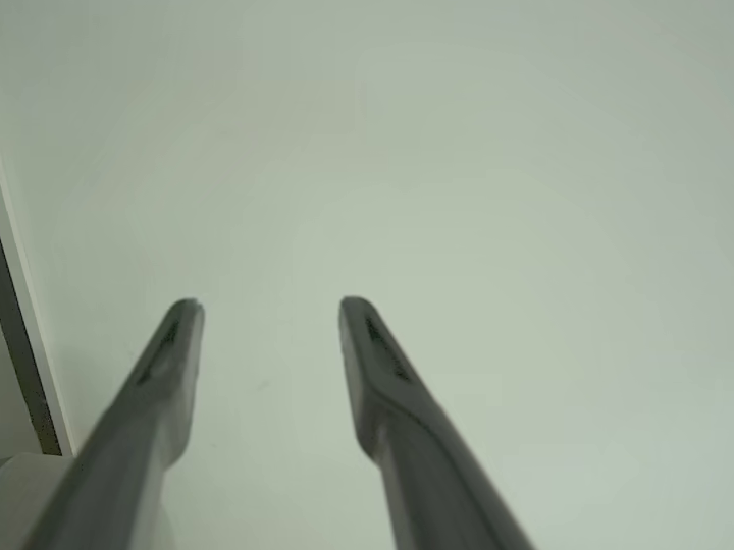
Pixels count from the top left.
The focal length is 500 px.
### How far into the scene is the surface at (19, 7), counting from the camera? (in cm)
49.6 centimetres

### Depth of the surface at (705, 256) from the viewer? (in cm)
74.3 centimetres

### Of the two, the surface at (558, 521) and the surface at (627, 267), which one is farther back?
the surface at (558, 521)

